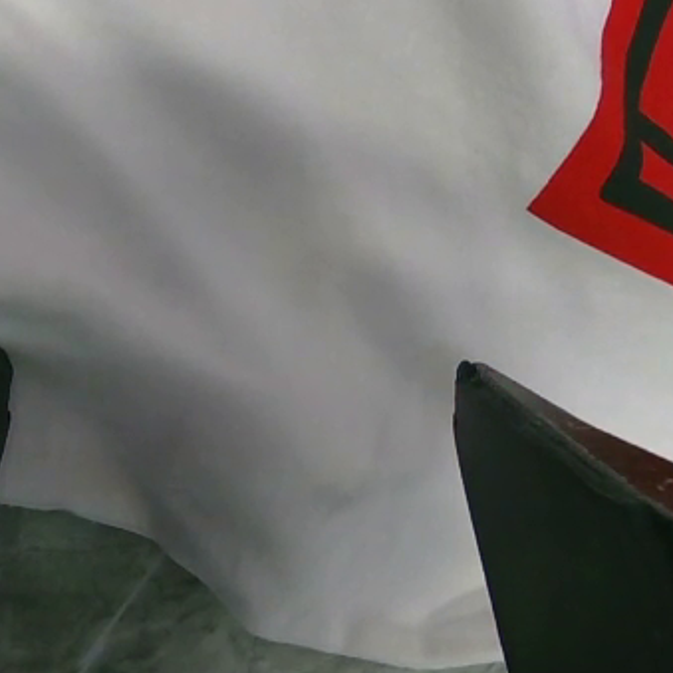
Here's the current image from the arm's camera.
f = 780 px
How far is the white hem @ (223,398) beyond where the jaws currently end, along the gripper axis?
That'd be 0.6 cm.
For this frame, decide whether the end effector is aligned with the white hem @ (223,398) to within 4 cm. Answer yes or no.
yes
